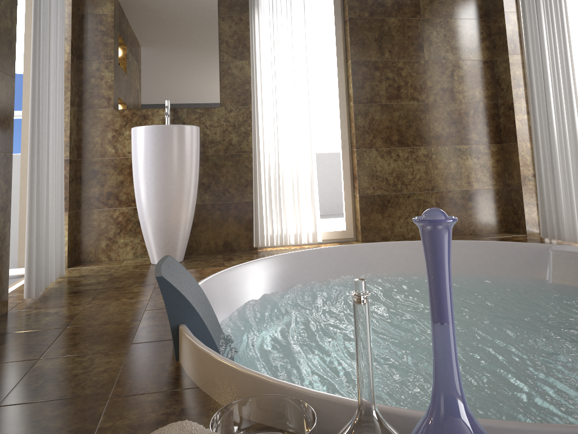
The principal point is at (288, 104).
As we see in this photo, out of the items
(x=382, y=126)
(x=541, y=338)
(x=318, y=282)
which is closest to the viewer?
(x=541, y=338)

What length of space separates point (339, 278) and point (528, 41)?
2.47 m

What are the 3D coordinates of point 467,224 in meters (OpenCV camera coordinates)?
(1.43, 0.96, 3.91)

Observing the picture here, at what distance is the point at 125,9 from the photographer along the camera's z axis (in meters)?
3.66

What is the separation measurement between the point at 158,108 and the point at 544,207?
9.46 feet

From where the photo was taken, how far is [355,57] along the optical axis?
12.9 feet

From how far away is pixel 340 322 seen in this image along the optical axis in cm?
160

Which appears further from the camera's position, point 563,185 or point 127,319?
point 563,185

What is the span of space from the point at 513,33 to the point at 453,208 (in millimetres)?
1510

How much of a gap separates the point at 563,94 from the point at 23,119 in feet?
11.9

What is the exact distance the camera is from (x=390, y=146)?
12.8 feet

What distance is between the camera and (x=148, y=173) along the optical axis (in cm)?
314

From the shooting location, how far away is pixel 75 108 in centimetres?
347

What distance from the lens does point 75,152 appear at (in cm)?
345

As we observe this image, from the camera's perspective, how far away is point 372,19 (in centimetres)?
401

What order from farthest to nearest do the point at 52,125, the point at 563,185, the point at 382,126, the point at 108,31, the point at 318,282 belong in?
the point at 382,126 > the point at 108,31 > the point at 563,185 > the point at 52,125 > the point at 318,282

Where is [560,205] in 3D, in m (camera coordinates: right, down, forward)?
(1.86, 0.69, 3.34)

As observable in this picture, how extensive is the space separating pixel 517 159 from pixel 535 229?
55cm

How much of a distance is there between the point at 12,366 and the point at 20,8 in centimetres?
247

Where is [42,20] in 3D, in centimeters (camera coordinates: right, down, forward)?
(-133, -46, 263)

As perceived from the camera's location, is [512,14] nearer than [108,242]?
No

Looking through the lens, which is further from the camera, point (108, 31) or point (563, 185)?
point (108, 31)

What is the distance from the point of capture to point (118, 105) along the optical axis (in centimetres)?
356
